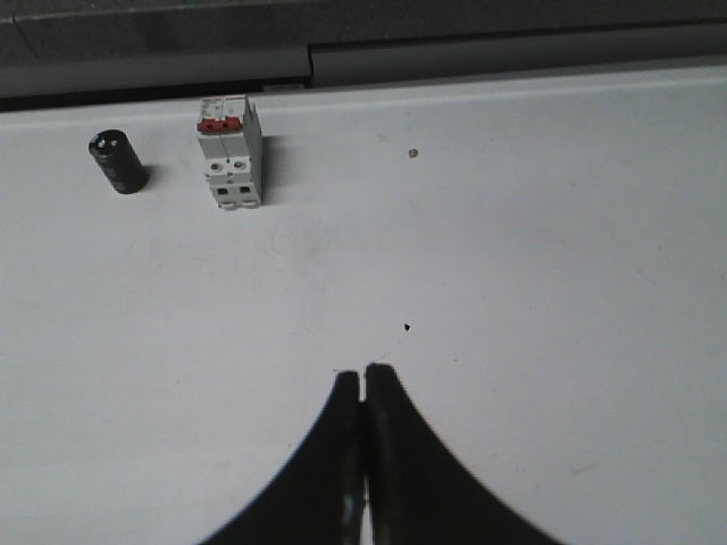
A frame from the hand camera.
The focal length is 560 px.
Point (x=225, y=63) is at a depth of 19.9 in.
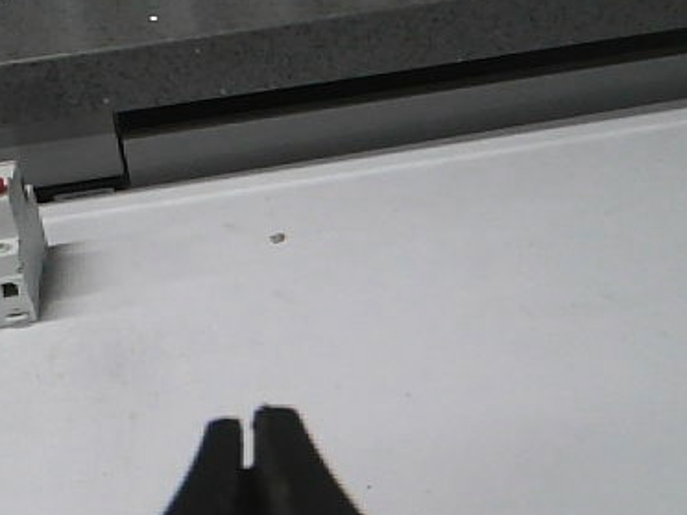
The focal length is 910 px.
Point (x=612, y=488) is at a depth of 13.5 in.
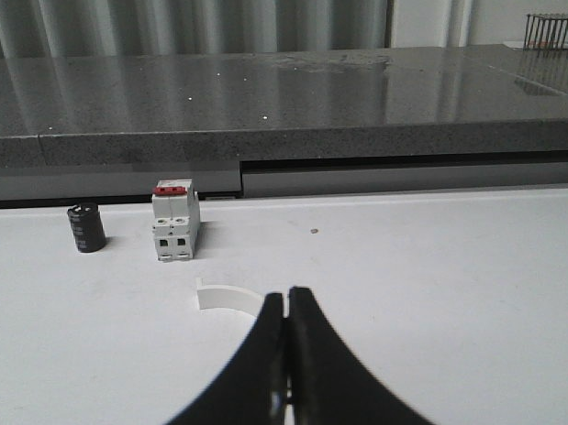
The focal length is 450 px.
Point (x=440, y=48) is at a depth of 40.9 in.
